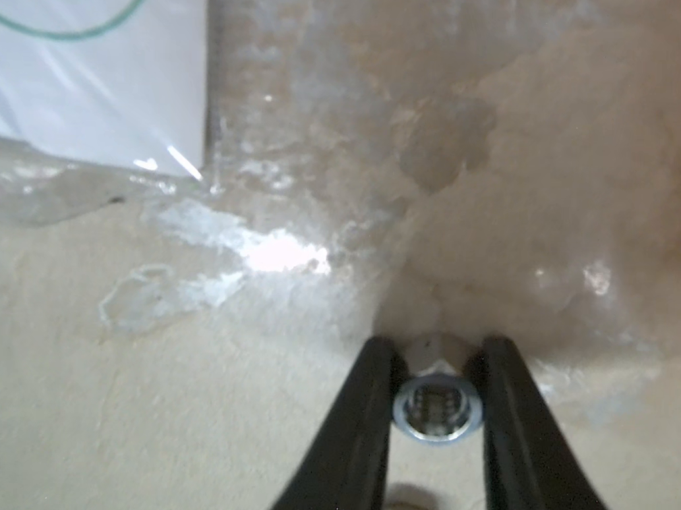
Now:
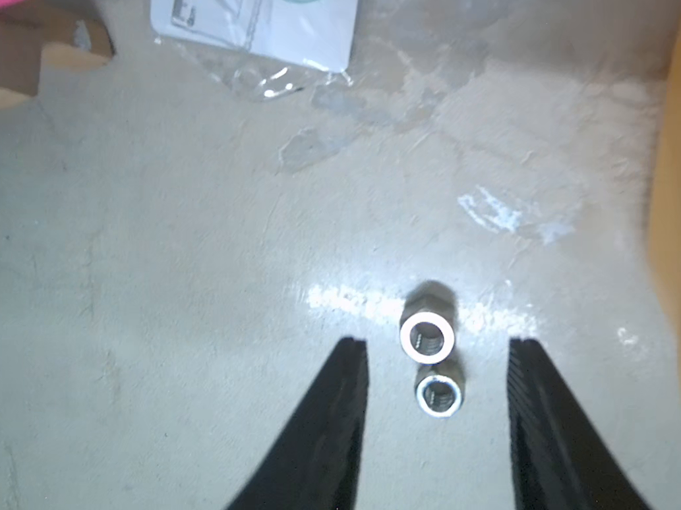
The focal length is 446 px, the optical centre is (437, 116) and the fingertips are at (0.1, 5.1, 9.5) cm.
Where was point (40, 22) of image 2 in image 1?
out of view
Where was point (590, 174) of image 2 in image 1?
[678, 327]
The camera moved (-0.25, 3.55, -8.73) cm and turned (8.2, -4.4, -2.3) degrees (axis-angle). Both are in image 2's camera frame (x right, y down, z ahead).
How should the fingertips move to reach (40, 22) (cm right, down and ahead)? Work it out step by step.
Same point in image 1: out of view, so can't triangulate
Estimated depth ≈ 14.6 cm
Right of the camera ≈ -13.1 cm
Down from the camera ≈ -2.9 cm
From the fingertips = (right, down, depth) - fingertips = (-13.1, -2.9, 14.6) - (0.1, 5.1, 9.5) = (-13.2, -8.0, 5.1) cm
Would closing now pinch that exact spot? no
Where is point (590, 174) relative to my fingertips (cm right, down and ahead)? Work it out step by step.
Same point in image 1: (678, 327)
Lens distortion: small
Corrected for the turn = (678, 327) rotated by (-8.2, 4.4, 2.3) degrees = (737, 437)
Parallax in y = 437 - 174 = 263 px
Pixels from centre = 437 - 116 = 321 px
Depth = (focal length * move down - pixels from centre * move ahead) / parallax = (446 * 3.55 - 321 * (-8.73)) / 263 = (1583.3 - (-2802.33)) / 263 = 4385.63 / 263 = 16.7 cm
Right of the camera ≈ 5.7 cm
Down from the camera ≈ 2.0 cm
From the fingertips = (right, down, depth) - fingertips = (5.7, 2.0, 16.7) - (0.1, 5.1, 9.5) = (5.6, -3.1, 7.2) cm
Would closing now pinch that exact spot? no
